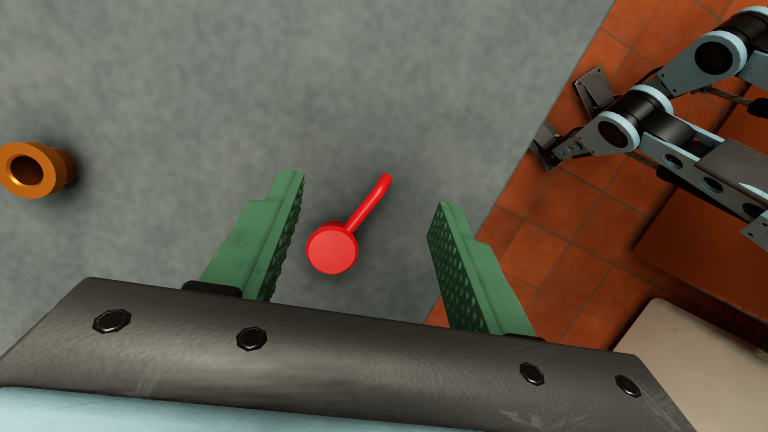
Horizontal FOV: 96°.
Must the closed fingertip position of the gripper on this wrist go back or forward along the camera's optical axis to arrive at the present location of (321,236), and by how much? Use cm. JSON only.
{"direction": "forward", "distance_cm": 6.6}

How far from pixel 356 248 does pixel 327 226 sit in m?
0.024

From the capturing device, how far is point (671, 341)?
114.3 centimetres

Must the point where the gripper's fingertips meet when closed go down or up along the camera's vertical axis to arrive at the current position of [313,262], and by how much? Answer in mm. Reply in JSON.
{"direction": "down", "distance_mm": 34}

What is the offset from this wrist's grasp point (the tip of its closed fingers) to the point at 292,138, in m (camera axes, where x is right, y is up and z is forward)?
(-0.053, 0.046, 0.071)

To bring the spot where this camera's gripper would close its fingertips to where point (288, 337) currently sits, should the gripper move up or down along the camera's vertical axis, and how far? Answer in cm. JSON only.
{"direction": "down", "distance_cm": 2.5}

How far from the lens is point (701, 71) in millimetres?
681

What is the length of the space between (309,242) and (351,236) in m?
0.027

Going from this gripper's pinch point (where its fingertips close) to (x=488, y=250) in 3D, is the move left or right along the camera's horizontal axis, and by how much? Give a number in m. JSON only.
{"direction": "right", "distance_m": 0.044}

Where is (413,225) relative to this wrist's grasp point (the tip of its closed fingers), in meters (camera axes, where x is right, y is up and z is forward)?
(0.028, -0.011, 0.094)

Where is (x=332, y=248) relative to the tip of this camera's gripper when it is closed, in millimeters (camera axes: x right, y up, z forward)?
(-27, -25, 69)

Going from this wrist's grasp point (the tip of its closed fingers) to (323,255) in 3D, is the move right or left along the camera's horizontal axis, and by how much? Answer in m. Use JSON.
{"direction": "left", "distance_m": 0.032}

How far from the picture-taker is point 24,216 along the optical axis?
0.225 meters

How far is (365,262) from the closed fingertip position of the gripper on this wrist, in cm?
10.7

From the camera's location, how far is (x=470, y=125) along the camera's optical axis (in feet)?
0.756

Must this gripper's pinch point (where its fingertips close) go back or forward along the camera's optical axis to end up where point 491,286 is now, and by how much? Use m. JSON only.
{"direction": "back", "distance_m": 0.047}

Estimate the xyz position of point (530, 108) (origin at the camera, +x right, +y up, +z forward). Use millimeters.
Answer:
(98, 72, 230)

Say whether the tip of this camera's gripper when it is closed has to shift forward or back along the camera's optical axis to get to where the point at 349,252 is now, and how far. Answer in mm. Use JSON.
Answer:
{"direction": "forward", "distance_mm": 71}

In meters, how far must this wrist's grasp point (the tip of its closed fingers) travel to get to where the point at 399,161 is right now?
0.089

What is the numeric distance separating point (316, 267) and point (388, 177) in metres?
0.075
